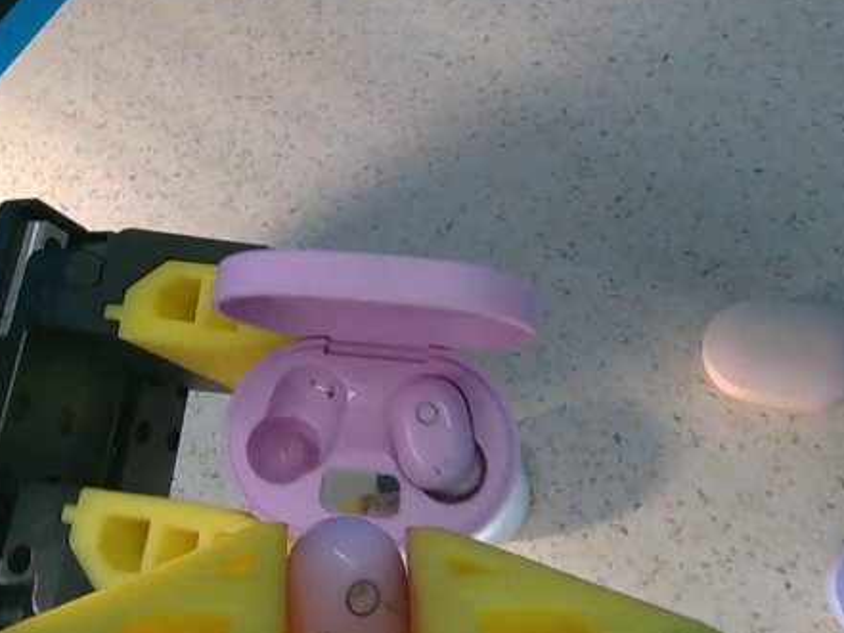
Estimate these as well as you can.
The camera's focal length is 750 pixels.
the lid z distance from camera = 0.119 meters
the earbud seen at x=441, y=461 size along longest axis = 0.024 meters
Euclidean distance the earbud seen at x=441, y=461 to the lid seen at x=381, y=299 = 0.040 meters
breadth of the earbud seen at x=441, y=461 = 0.015 meters
